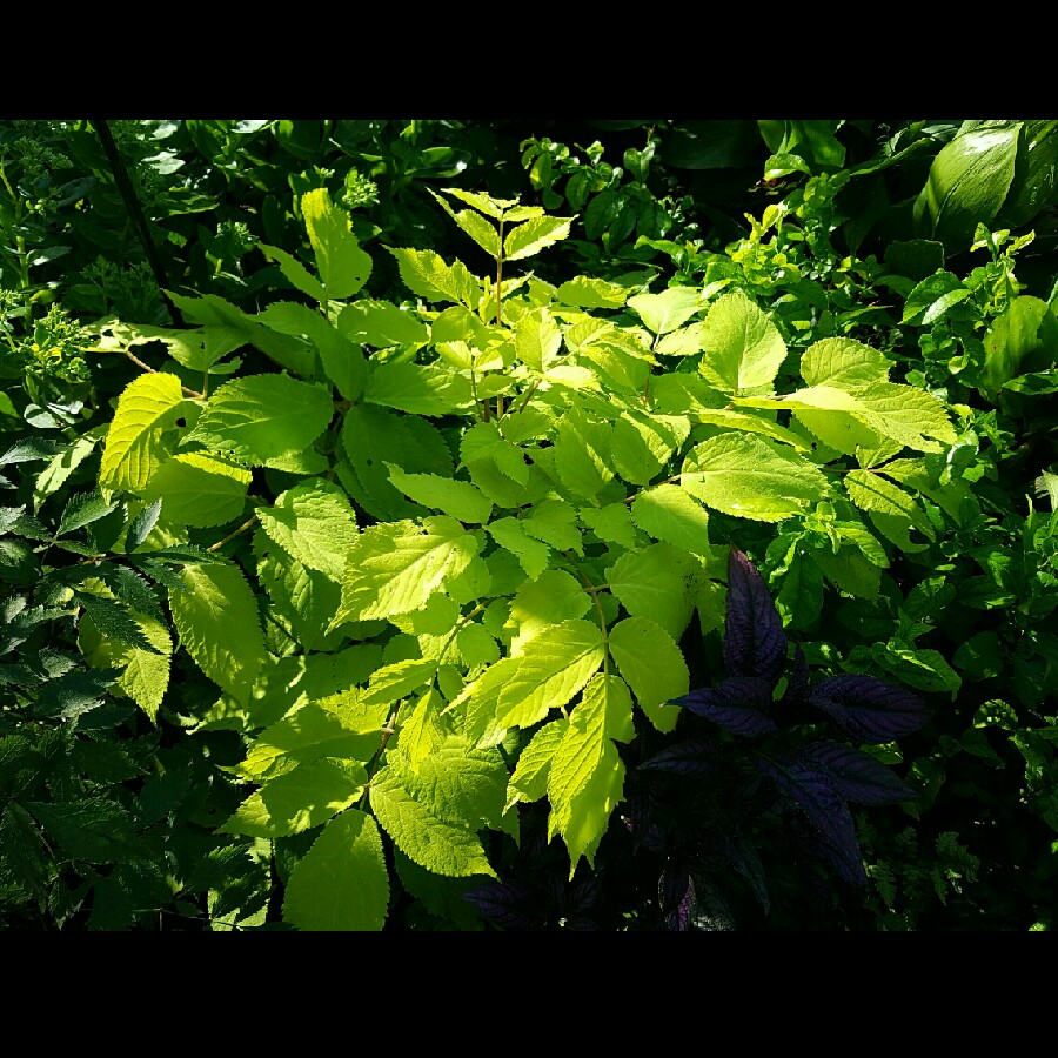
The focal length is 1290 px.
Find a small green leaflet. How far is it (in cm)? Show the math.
Position in the image: (586, 776)
Edge pixels: (571, 877), (602, 677)
Size in pixels = sqrt((602 - 571)^2 + (877 - 677)^2) = 202 px
True size: about 12.7 cm
Depth = focal length * true size / size in pixels = 1290 * 12.7 / 202 = 81.1 cm
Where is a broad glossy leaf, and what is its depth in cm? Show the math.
Position in the image: (751, 477)
Edge pixels: (683, 464), (828, 493)
Size in pixels = sqrt((828 - 683)^2 + (493 - 464)^2) = 148 px
True size: about 9.9 cm
Depth = focal length * true size / size in pixels = 1290 * 9.9 / 148 = 86.3 cm
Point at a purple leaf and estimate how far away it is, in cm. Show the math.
Position in the image: (751, 624)
Edge pixels: (736, 548), (762, 678)
Size in pixels = sqrt((762 - 736)^2 + (678 - 548)^2) = 133 px
True size: about 9.0 cm
Depth = focal length * true size / size in pixels = 1290 * 9.0 / 133 = 87.3 cm
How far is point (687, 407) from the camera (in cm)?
96.3
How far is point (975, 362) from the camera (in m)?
1.126
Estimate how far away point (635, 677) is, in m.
0.835
